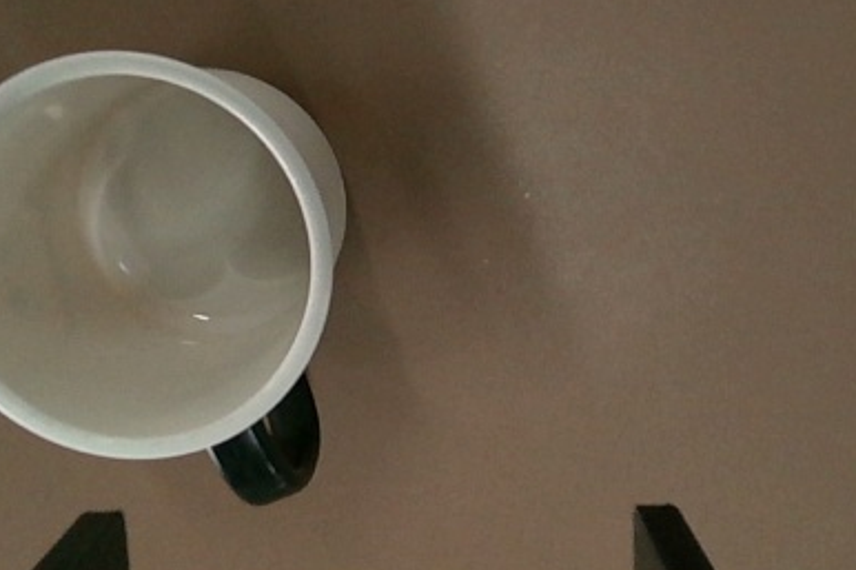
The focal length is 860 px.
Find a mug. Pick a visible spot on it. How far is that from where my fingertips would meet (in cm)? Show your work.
Where the fingertips would meet: pixel (383, 520), depth ≈ 16.4 cm
Mug: pixel (131, 214), depth ≈ 27.9 cm
Ahead = object depth − fingertip depth = 27.9 − 16.4 = 11.5 cm
Right of the fingertips ≈ -8.9 cm
Down from the fingertips ≈ -5.8 cm
Straight-line distance = √(ahead² + right² + down²) = √(11.5² + (-8.9)² + (-5.8)²) = 15.7 cm
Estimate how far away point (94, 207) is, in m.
0.276
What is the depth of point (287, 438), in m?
0.232
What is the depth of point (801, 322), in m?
0.289
